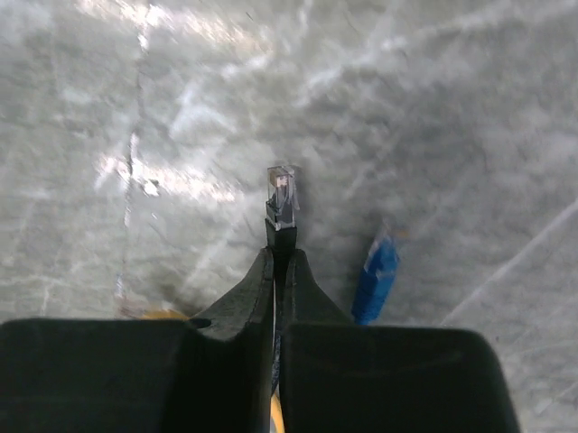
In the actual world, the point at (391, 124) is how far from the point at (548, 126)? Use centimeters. 5.9 cm.
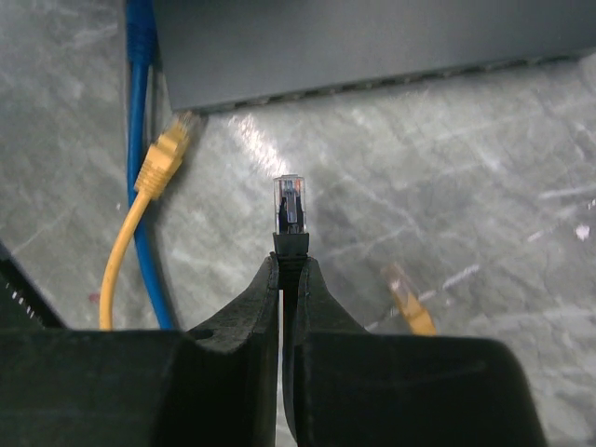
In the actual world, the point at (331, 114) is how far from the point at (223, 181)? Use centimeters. 6.0 cm.
